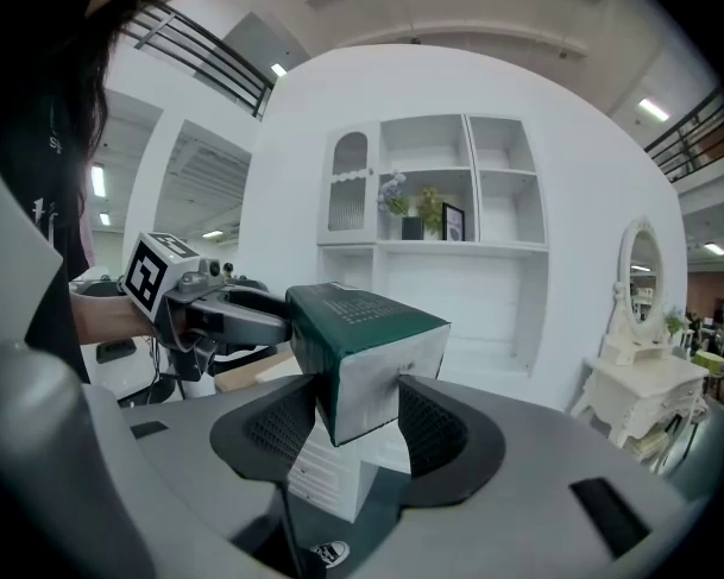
the point at (407,359) depth - 10 cm
camera proximity the point at (384,401) vs the point at (230,201) - The point at (384,401)
viewer distance to the point at (241,134) - 127 cm
the point at (384,269) or the point at (428,411) farther away - The point at (384,269)
range to the point at (290,205) - 125 cm
